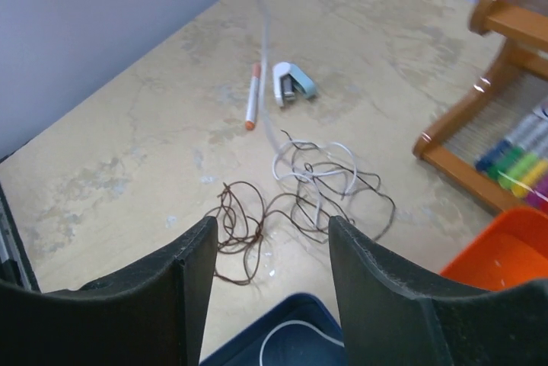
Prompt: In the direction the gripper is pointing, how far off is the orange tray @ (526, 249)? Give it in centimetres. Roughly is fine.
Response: 6 centimeters

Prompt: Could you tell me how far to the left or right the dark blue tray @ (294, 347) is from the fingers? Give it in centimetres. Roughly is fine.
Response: Right by 2 centimeters

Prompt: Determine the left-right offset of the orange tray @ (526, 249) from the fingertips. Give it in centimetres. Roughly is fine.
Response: Right by 23 centimeters

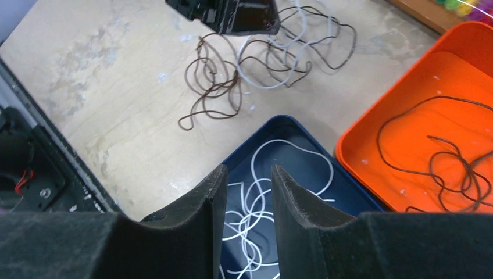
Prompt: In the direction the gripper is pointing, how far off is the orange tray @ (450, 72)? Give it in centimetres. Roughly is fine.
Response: 15 centimeters

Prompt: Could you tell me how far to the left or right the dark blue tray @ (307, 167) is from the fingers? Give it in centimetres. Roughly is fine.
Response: Right by 7 centimeters

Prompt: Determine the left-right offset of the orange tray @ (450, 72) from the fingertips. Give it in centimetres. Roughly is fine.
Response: Right by 23 centimeters

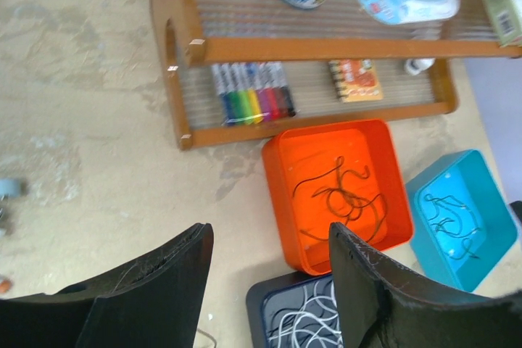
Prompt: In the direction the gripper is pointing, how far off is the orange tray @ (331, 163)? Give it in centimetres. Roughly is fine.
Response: 25 centimeters

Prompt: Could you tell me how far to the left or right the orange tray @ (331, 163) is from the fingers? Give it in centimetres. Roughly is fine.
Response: Right by 8 centimeters

